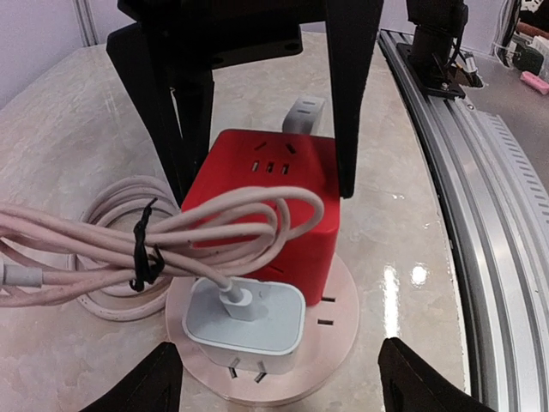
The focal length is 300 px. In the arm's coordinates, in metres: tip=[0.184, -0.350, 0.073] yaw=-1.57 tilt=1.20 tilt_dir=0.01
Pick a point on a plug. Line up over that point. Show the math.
Plug: pixel (246, 316)
Going straight down, the gripper lands at: (279, 357)
Offset right in the picture: about -0.011 m
Offset up in the picture: about 0.014 m
Picture right, in the arm's axes = (cos(yaw), sin(yaw)) = (cos(-1.57), sin(-1.57)) = (0.001, -1.000)
Picture up, in the arm's axes = (-sin(yaw), cos(yaw)) = (1.000, 0.001)
Move = offset right * picture right + offset up * picture up = -0.011 * (0.001, -1.000) + 0.014 * (1.000, 0.001) = (0.014, 0.011) m
New position = tip + move = (0.184, -0.350) + (0.014, 0.011) = (0.198, -0.339) m
Distance to move = sqrt(0.014^2 + 0.011^2) = 0.018 m
Lined up before moving (within 0.02 m)? 0.018 < 0.02, so yes
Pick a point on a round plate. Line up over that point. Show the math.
Round plate: pixel (339, 318)
Going straight down, the gripper lands at: (279, 357)
Offset right in the picture: about 0.030 m
Offset up in the picture: about 0.030 m
Picture right, in the arm's axes = (cos(yaw), sin(yaw)) = (cos(-1.57), sin(-1.57)) = (0.001, -1.000)
Picture up, in the arm's axes = (-sin(yaw), cos(yaw)) = (1.000, 0.001)
Move = offset right * picture right + offset up * picture up = 0.030 * (0.001, -1.000) + 0.030 * (1.000, 0.001) = (0.030, -0.030) m
New position = tip + move = (0.184, -0.350) + (0.030, -0.030) = (0.214, -0.380) m
Distance to move = sqrt(0.030^2 + (-0.030)^2) = 0.042 m
Lined up before moving (within 0.02 m)? 0.042 >= 0.02, so no
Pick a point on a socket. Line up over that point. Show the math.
Socket: pixel (300, 266)
Going straight down, the gripper lands at: (279, 357)
Offset right in the picture: about 0.009 m
Offset up in the picture: about 0.035 m
Picture right, in the arm's axes = (cos(yaw), sin(yaw)) = (cos(-1.57), sin(-1.57)) = (0.001, -1.000)
Picture up, in the arm's axes = (-sin(yaw), cos(yaw)) = (1.000, 0.001)
Move = offset right * picture right + offset up * picture up = 0.009 * (0.001, -1.000) + 0.035 * (1.000, 0.001) = (0.035, -0.009) m
New position = tip + move = (0.184, -0.350) + (0.035, -0.009) = (0.219, -0.359) m
Distance to move = sqrt(0.035^2 + (-0.009)^2) = 0.036 m
Lined up before moving (within 0.02 m)? 0.036 >= 0.02, so no
